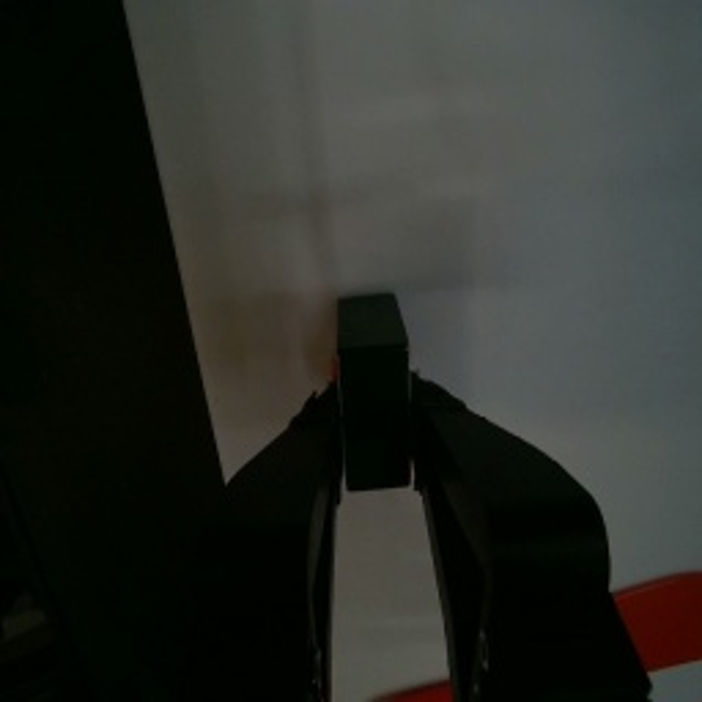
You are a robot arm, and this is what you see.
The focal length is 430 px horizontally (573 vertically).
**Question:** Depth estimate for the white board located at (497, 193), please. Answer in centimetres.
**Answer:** That's 14.8 cm.

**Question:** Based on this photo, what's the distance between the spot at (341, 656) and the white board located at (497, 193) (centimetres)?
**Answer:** Somewhere around 17.6 cm.

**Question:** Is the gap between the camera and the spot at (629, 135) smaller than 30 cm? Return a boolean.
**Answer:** true

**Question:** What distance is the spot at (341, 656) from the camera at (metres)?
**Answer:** Estimated at 0.212 m.

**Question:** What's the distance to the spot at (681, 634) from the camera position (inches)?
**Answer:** 7.8 in.

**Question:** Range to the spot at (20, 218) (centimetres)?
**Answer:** It's roughly 15.8 cm from the lens.

